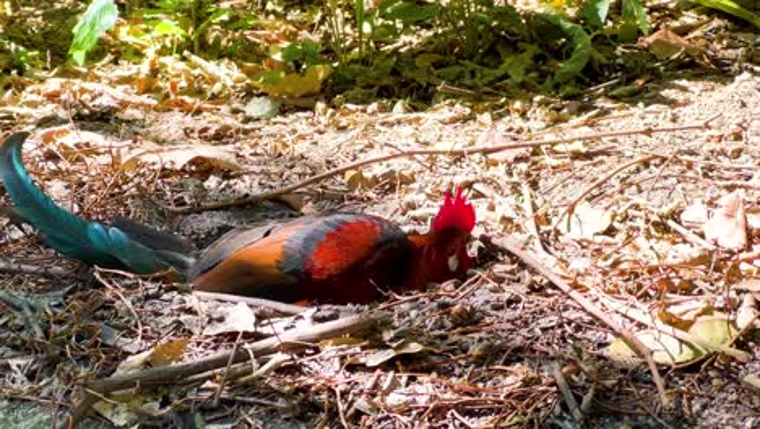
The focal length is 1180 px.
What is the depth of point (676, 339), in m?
2.922
